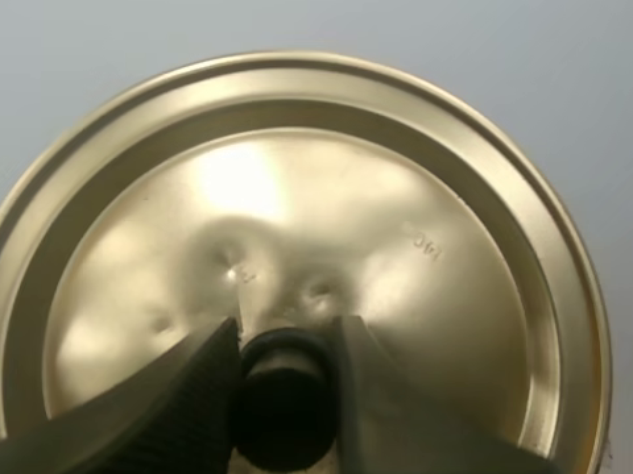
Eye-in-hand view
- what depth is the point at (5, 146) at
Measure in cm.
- That's 37.5 cm.
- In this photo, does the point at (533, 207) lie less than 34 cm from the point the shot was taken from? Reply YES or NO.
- YES
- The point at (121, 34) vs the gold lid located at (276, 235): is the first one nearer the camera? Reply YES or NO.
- NO
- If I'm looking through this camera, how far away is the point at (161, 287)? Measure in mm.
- About 152 mm from the camera.
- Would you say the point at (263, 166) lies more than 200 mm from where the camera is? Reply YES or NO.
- NO
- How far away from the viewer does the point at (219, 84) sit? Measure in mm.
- Maybe 150 mm.
